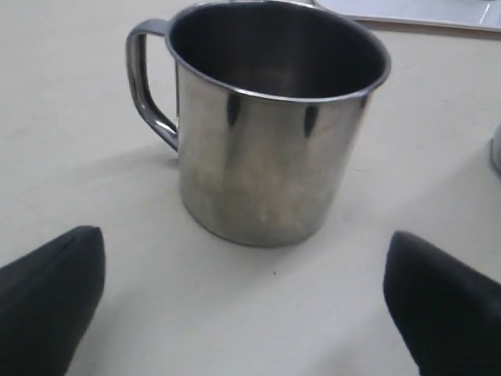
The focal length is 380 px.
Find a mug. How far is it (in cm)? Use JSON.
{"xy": [277, 77], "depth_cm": 18.9}
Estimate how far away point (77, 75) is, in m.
0.258
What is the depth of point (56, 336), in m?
0.095
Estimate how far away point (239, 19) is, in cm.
17.3
